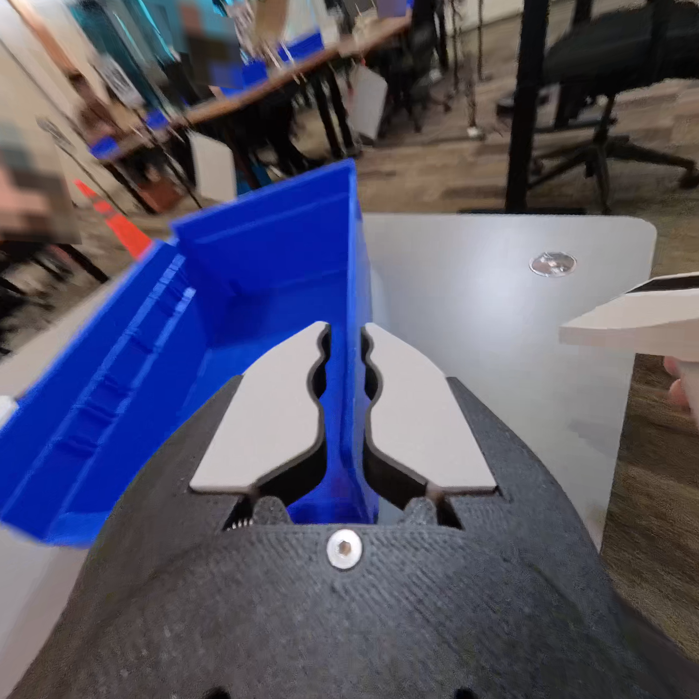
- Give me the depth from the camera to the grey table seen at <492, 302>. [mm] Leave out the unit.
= 250
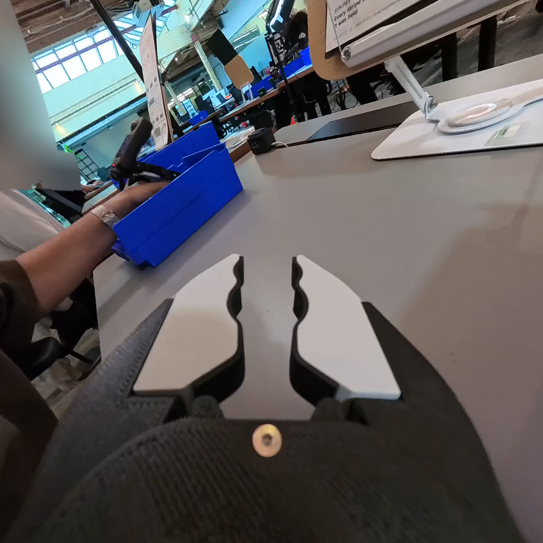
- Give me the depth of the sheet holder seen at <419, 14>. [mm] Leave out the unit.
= 222
